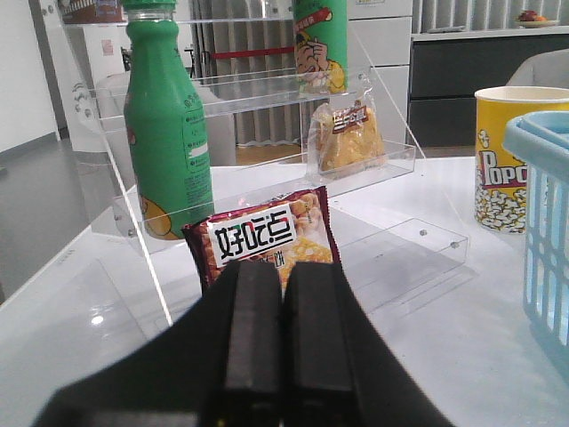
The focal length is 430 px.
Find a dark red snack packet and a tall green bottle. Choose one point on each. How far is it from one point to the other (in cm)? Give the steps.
Dark red snack packet: pixel (266, 237), depth ~ 37.3 cm
Tall green bottle: pixel (166, 132), depth ~ 35.1 cm
Offset across the image ~ 11.7 cm
Depth offset = 37.3 - 35.1 = 2.2 cm
Straight-line distance = sqrt(offset across the image**2 + depth offset**2) = sqrt(11.7**2 + 2.2**2) = 11.9 cm
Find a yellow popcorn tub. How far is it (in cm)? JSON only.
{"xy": [501, 159], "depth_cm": 54.9}
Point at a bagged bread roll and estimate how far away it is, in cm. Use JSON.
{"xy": [348, 132], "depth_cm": 48.8}
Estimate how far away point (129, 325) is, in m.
0.439
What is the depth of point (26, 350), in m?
0.410
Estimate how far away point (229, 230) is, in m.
0.355
